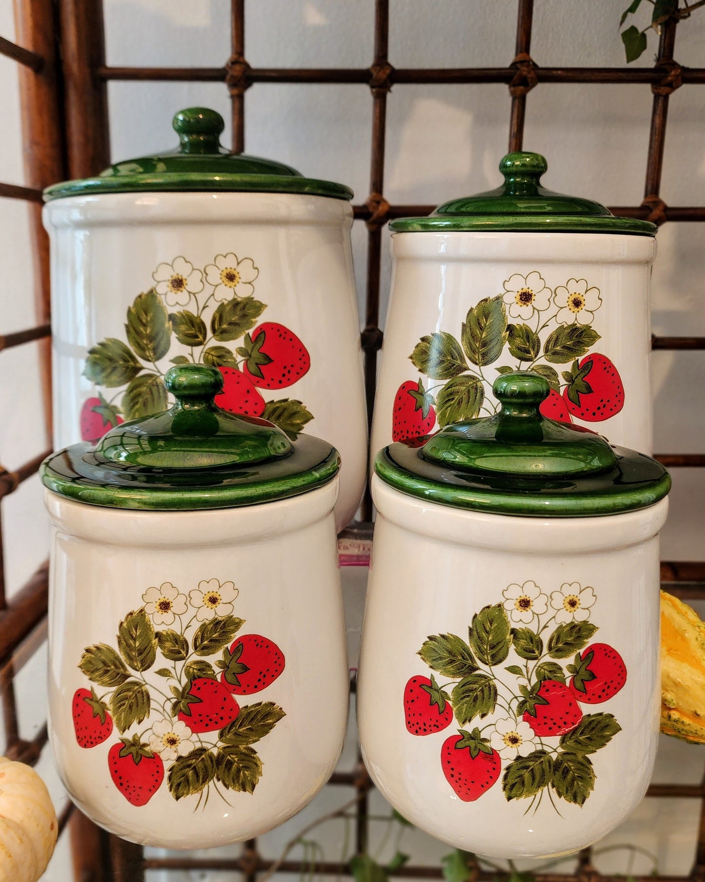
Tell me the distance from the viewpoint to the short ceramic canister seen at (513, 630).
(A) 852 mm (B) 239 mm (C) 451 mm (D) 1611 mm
(C) 451 mm
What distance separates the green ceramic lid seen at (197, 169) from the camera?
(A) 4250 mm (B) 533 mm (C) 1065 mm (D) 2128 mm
(B) 533 mm
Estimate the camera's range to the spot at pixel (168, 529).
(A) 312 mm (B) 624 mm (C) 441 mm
(C) 441 mm
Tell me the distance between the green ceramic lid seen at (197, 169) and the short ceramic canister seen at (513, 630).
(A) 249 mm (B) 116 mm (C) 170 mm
(A) 249 mm
